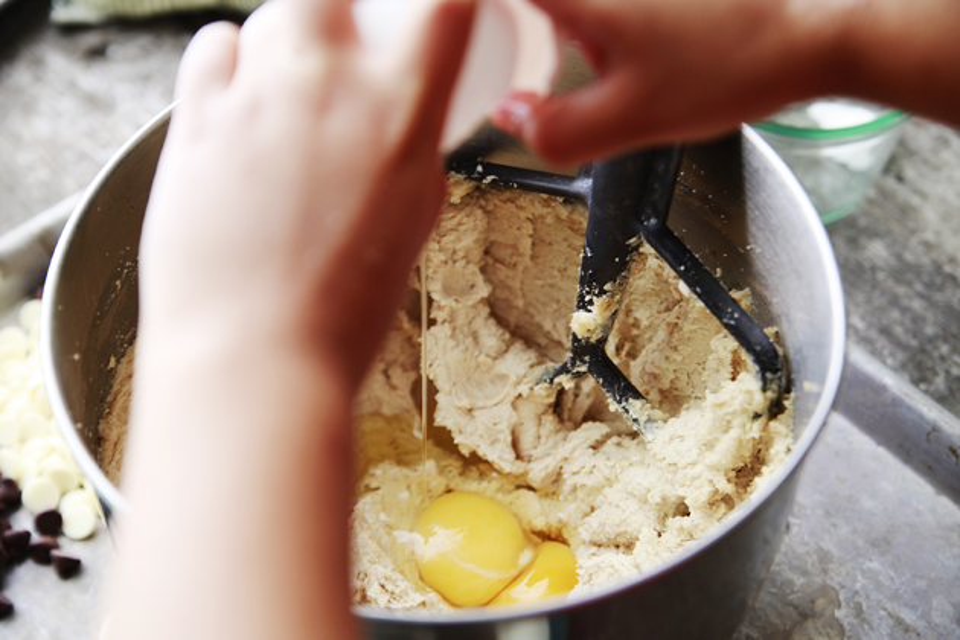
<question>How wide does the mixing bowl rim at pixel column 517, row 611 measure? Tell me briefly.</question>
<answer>Somewhere near 18.3 cm.</answer>
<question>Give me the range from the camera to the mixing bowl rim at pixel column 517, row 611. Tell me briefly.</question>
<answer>23.7 cm from the camera.</answer>
